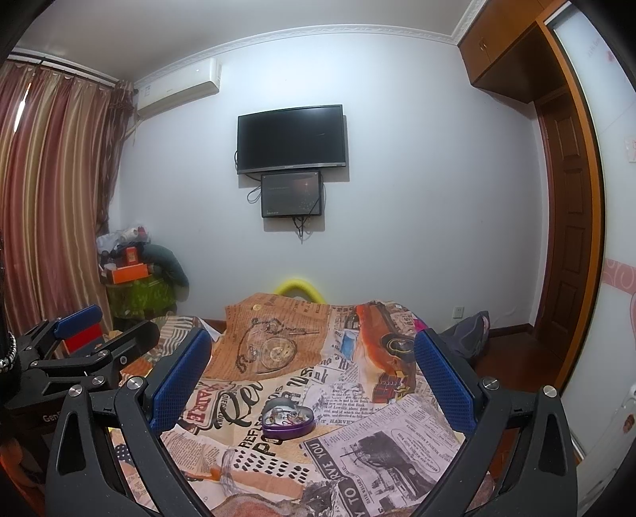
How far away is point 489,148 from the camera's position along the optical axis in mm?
1312

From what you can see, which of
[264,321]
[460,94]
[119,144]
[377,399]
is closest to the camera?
[377,399]

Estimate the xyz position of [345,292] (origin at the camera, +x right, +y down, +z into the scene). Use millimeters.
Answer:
(246, 207, 1673)

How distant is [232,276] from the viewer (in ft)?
5.741

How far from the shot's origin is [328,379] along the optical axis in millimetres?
575

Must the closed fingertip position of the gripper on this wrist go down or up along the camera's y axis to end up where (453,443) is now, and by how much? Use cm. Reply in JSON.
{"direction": "down", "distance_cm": 27.6}

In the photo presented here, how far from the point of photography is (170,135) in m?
1.613

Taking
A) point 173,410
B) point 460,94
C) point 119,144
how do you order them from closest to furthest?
point 173,410 → point 460,94 → point 119,144

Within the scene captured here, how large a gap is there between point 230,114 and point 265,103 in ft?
0.919

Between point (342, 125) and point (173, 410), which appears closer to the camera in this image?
point (173, 410)

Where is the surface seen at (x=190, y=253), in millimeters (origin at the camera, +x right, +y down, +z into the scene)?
(-931, -69, 1755)

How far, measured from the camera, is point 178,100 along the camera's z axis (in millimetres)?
1515

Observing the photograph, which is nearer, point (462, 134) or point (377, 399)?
point (377, 399)

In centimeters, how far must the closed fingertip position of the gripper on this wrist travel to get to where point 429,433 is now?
39.9

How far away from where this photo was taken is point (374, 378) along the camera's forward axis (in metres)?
0.625

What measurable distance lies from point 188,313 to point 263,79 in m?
1.964

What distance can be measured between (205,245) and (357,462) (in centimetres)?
173.6

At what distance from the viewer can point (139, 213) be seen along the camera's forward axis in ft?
5.756

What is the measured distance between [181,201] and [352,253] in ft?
4.439

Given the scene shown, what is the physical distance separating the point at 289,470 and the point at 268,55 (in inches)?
88.96

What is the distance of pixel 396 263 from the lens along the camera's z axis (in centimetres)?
158.5

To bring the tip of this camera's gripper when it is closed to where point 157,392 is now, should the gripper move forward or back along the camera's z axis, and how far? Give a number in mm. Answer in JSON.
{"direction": "back", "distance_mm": 64}

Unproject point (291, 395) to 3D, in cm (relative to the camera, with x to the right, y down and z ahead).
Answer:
(-4.0, 29.3, 48.6)

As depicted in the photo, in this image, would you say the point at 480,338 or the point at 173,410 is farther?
the point at 480,338

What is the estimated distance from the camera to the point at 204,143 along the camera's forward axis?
1.594m

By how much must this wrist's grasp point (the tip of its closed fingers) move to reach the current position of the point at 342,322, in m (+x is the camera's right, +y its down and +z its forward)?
(0.132, 0.206, 0.841)

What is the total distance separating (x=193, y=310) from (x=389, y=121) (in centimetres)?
207.1
